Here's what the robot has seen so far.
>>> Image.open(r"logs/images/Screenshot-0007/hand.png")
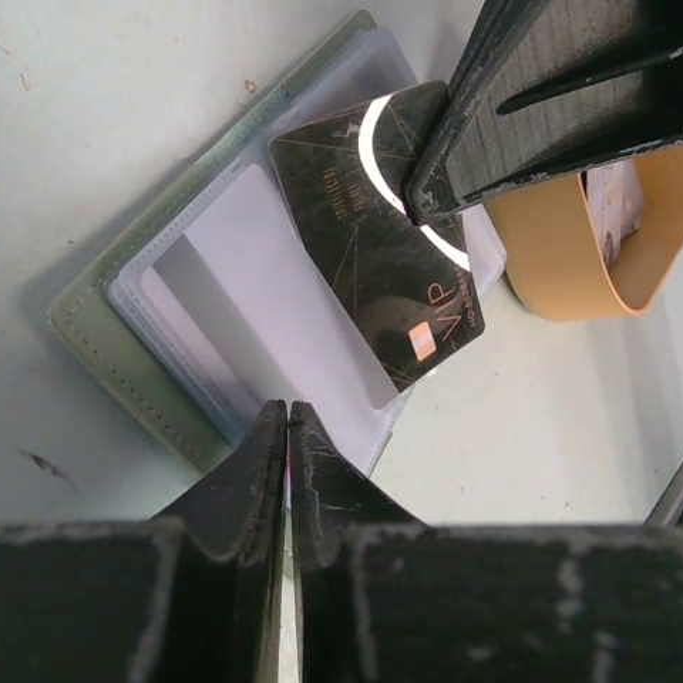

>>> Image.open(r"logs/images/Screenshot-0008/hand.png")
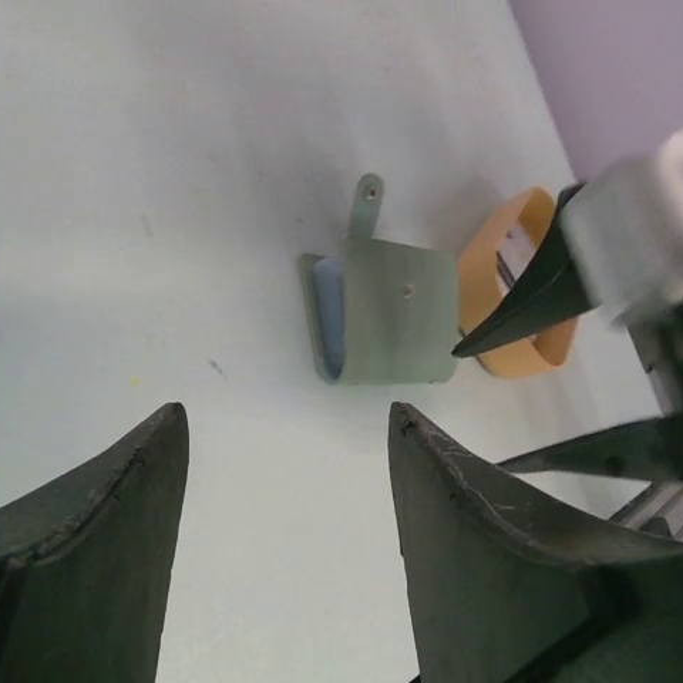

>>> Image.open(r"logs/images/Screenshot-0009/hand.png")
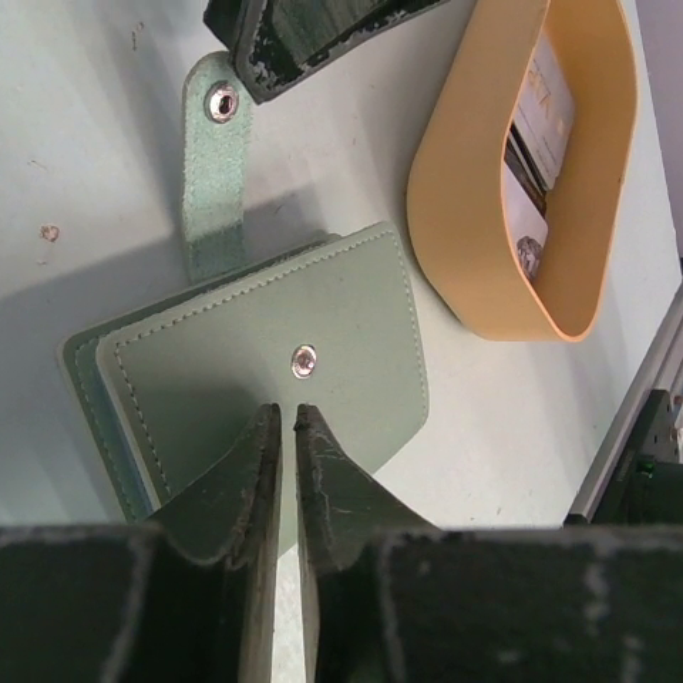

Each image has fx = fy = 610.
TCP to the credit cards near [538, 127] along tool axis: 0.184 m
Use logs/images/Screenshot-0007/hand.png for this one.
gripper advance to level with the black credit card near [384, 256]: 0.054 m
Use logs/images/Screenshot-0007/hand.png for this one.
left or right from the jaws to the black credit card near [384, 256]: Right
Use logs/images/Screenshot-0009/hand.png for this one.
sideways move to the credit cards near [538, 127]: Right 0.120 m
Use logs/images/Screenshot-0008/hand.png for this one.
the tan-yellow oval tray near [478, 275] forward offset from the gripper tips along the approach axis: 0.216 m
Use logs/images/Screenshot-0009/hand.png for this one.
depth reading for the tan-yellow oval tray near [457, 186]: 0.213 m
